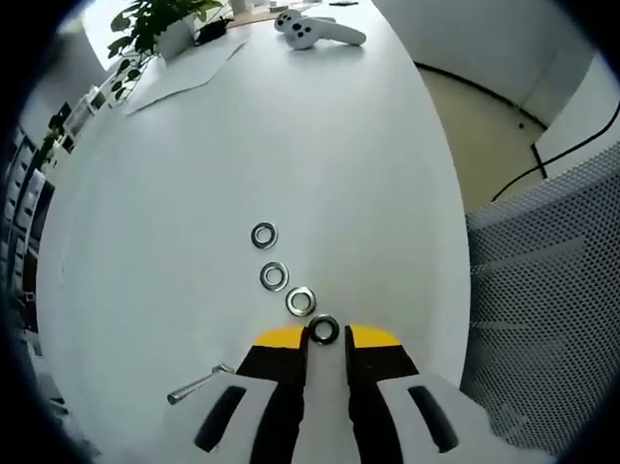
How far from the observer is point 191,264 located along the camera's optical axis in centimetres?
14.8

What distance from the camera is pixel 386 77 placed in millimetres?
207

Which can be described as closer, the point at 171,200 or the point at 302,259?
the point at 302,259

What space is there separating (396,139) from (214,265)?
18.8 cm

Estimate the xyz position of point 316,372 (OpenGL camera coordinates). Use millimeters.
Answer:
(3, -91, -116)

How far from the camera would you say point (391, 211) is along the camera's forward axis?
14.6 centimetres

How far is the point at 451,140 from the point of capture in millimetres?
1048

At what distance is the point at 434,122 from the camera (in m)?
0.174

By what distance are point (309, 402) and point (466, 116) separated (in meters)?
1.877

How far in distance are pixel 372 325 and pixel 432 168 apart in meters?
0.138

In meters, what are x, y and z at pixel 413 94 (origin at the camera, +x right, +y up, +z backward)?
(0.121, 0.166, -0.191)

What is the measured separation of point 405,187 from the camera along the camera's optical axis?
15.2cm

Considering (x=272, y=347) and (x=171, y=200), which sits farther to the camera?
(x=171, y=200)

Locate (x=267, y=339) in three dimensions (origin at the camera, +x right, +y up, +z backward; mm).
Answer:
(-21, -51, -91)

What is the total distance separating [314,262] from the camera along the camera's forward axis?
0.140m

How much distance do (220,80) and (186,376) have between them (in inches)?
14.56

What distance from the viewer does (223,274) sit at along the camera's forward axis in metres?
0.143

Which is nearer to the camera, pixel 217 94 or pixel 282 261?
pixel 282 261

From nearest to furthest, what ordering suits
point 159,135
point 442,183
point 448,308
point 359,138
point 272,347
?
point 272,347
point 448,308
point 442,183
point 359,138
point 159,135

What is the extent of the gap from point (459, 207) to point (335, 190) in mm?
105

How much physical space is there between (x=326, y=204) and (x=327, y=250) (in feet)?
0.115

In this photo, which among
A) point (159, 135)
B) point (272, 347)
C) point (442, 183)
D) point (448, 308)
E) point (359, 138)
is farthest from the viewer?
point (159, 135)

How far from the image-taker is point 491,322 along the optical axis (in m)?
0.112
